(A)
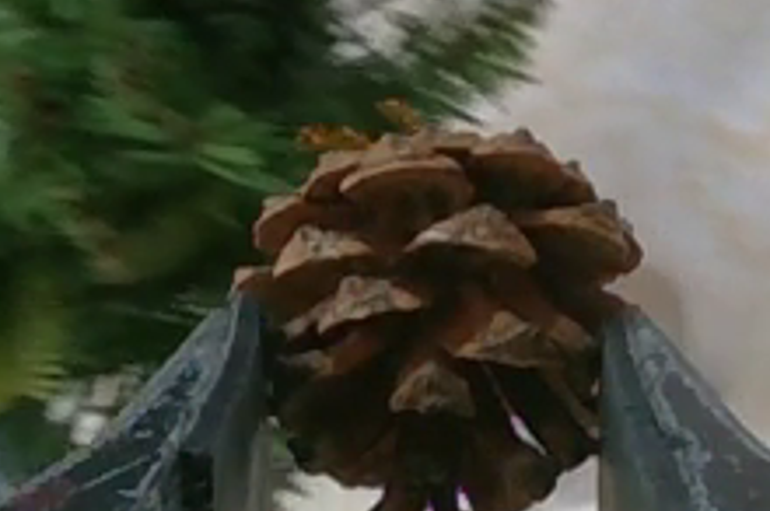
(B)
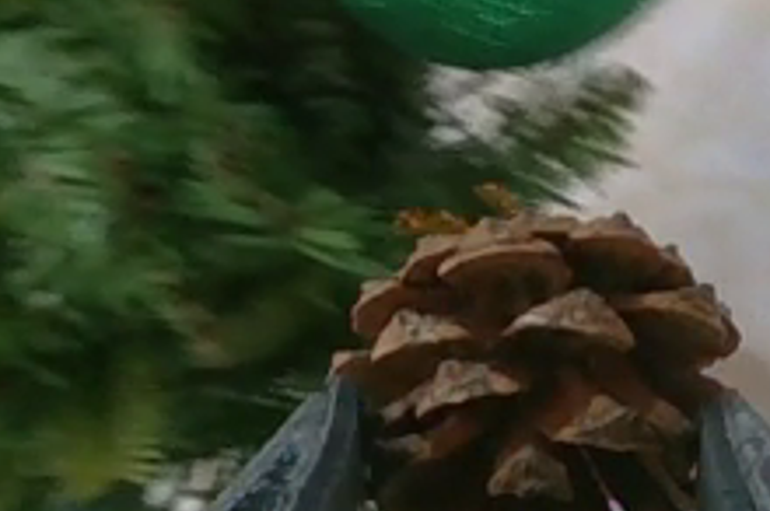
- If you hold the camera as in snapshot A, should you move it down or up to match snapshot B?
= up
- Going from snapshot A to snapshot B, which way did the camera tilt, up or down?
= up
